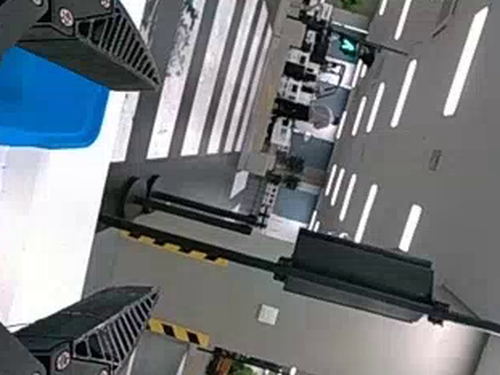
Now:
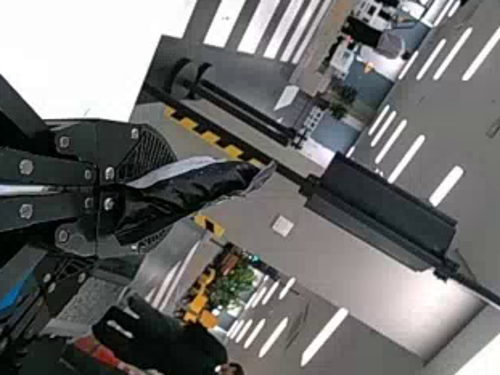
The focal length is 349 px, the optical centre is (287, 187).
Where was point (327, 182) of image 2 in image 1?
[298, 261]
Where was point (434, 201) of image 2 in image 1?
[405, 246]
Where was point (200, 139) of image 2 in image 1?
[161, 250]
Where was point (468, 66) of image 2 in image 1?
[392, 114]
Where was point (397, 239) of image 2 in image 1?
[382, 296]
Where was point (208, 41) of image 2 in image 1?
[151, 155]
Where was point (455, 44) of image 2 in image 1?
[375, 98]
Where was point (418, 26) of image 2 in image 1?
[339, 91]
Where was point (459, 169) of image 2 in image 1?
[417, 208]
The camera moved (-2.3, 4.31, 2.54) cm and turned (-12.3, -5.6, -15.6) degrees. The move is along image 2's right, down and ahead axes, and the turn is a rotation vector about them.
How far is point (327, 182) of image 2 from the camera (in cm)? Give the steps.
Match in image 1: (298, 261)
Lens distortion: small
With the camera's turn undone = (298, 261) rotated by (12.3, 5.6, 15.6) degrees = (321, 191)
Parallax in y = 191 - 182 = 9 px, too small to triangulate
Depth ≈ 166.6 cm
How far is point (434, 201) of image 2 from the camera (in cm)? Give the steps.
Match in image 1: (405, 246)
Lens distortion: small
With the camera's turn undone = (405, 246) rotated by (12.3, 5.6, 15.6) degrees = (430, 207)
Parallax in y = 207 - 201 = 6 px, too small to triangulate
Depth ≈ 416.2 cm
